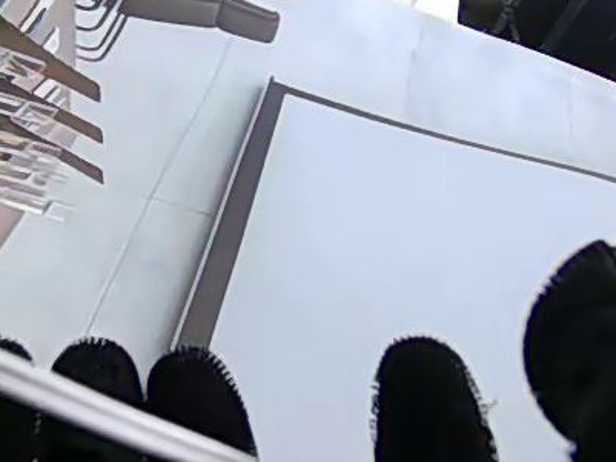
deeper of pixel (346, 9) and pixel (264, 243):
Pixel (346, 9)
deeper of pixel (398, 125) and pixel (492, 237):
Pixel (398, 125)
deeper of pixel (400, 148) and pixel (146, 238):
Pixel (400, 148)
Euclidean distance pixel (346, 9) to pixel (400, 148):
35 centimeters
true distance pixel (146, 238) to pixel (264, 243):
12 centimeters
